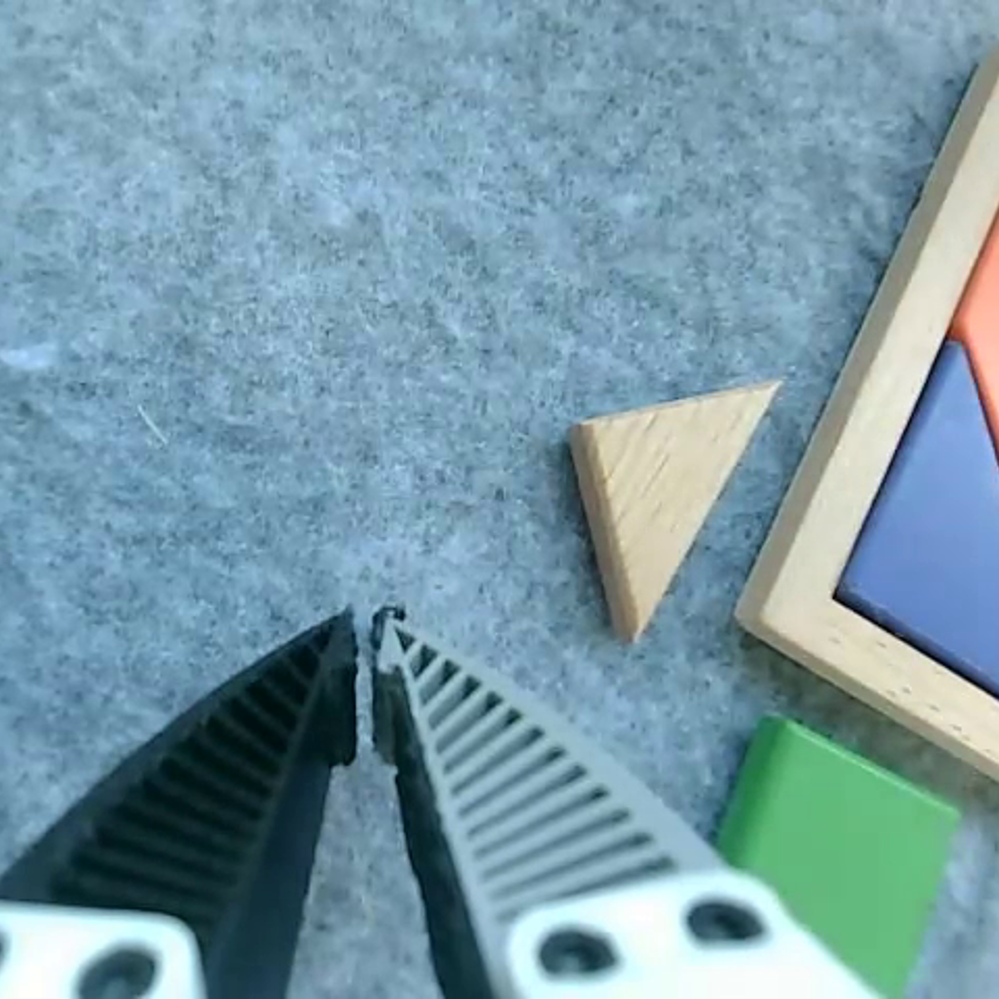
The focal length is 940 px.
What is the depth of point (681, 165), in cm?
15.9
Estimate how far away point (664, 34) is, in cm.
16.1
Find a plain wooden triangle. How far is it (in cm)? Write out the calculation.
Position in the image: (654, 467)
Edges: (571, 438), (707, 514)
Size in pixels = sqrt((707 - 571)^2 + (514 - 438)^2) = 156 px
Physical size: about 2.4 cm
Distance from the camera = focal length * physical size / size in pixels = 940 * 2.4 / 156 = 14.5 cm
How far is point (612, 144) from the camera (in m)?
0.156
